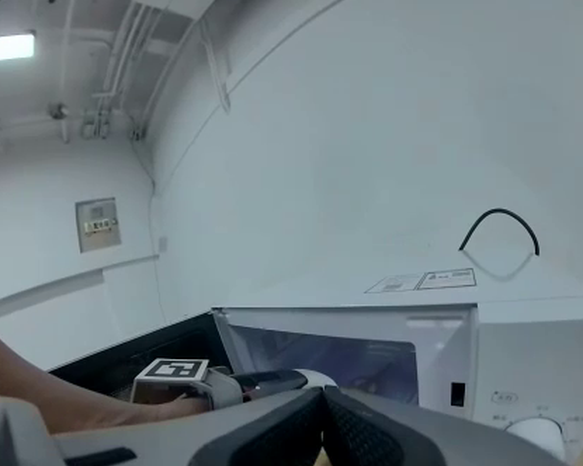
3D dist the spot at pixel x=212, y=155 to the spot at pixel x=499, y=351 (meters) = 1.500
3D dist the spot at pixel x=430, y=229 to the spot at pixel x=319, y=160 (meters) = 0.471
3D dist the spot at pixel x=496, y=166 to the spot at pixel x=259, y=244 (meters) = 0.992
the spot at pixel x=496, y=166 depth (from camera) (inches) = 16.3
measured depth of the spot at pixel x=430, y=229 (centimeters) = 54.7
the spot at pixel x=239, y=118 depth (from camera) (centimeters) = 113.0
